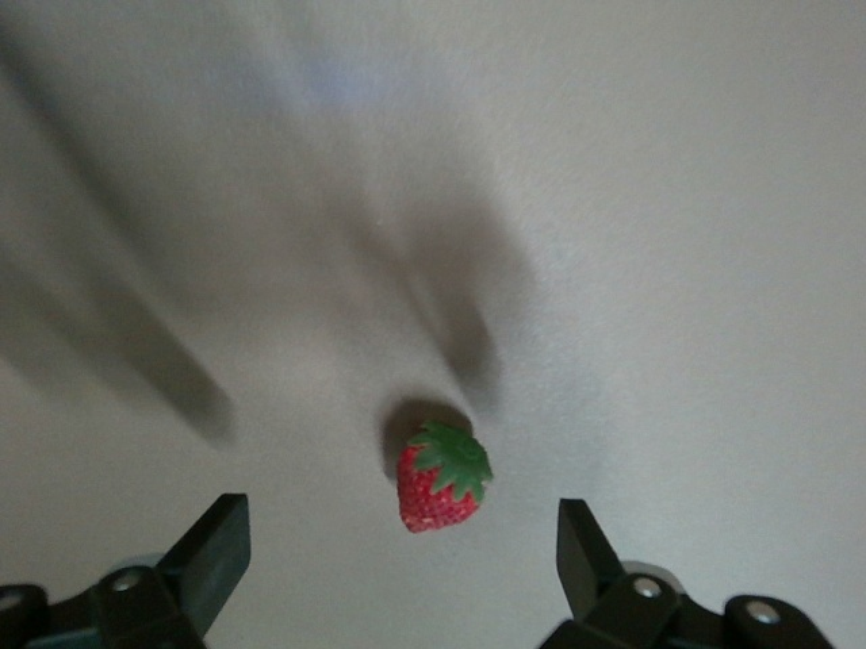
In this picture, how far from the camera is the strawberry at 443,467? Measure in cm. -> The camera is separated from the strawberry at 443,467 by 16.1 cm.
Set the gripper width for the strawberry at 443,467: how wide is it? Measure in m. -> The strawberry at 443,467 has a width of 0.030 m.
